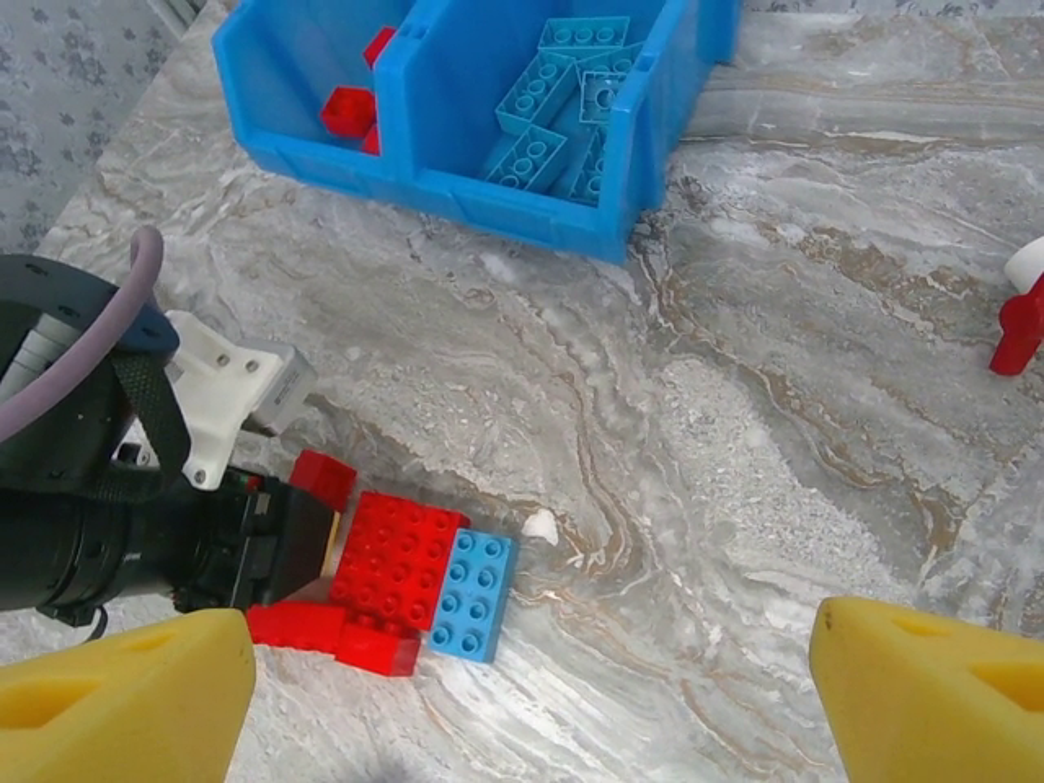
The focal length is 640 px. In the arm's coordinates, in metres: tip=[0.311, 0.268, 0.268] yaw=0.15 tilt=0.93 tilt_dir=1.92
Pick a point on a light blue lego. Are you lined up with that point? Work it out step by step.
Light blue lego: at (534, 162)
Where the gripper would land, going straight down: (659, 684)
Offset right in the image ~ -0.048 m
Offset up in the image ~ 0.324 m
Image right, in the arm's axes = (cos(yaw), sin(yaw)) = (cos(0.15), sin(0.15)) = (0.989, 0.149)
Image up, in the arm's axes = (-sin(yaw), cos(yaw)) = (-0.149, 0.989)
Move = offset right * image right + offset up * image up = -0.048 * (0.989, 0.149) + 0.324 * (-0.149, 0.989) = (-0.096, 0.313) m
Goal = tip + move = (0.311, 0.268) + (-0.096, 0.313) = (0.215, 0.581) m
Length of the move = sqrt((-0.096)**2 + 0.313**2) = 0.327 m
Lined up (within 0.02 m)? 0.327 >= 0.02, so no
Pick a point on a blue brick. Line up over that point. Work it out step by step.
Blue brick: at (599, 88)
Where the gripper would land, going straight down: (659, 684)
Offset right in the image ~ 0.001 m
Offset up in the image ~ 0.378 m
Image right, in the arm's axes = (cos(yaw), sin(yaw)) = (cos(0.15), sin(0.15)) = (0.989, 0.149)
Image up, in the arm's axes = (-sin(yaw), cos(yaw)) = (-0.149, 0.989)
Move = offset right * image right + offset up * image up = 0.001 * (0.989, 0.149) + 0.378 * (-0.149, 0.989) = (-0.055, 0.374) m
Goal = tip + move = (0.311, 0.268) + (-0.055, 0.374) = (0.256, 0.642) m
Length of the move = sqrt((-0.055)**2 + 0.374**2) = 0.378 m
Lined up to begin with (within 0.02 m)? 0.378 >= 0.02, so no
